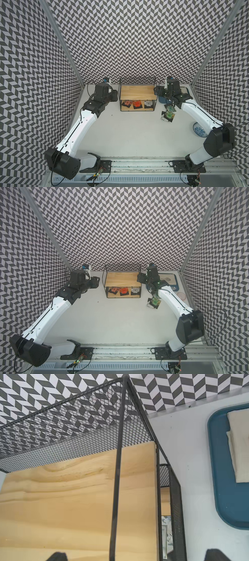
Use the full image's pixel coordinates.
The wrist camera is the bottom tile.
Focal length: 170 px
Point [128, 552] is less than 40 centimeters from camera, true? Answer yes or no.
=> Yes.
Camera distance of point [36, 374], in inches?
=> Point [36, 374] sits about 14.9 inches away.
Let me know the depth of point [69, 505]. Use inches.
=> Its depth is about 8.6 inches.
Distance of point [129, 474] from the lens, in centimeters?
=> Estimated at 20.2 centimeters.
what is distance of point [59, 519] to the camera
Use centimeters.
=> 21.7 centimeters or so.
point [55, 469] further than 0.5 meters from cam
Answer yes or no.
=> No.
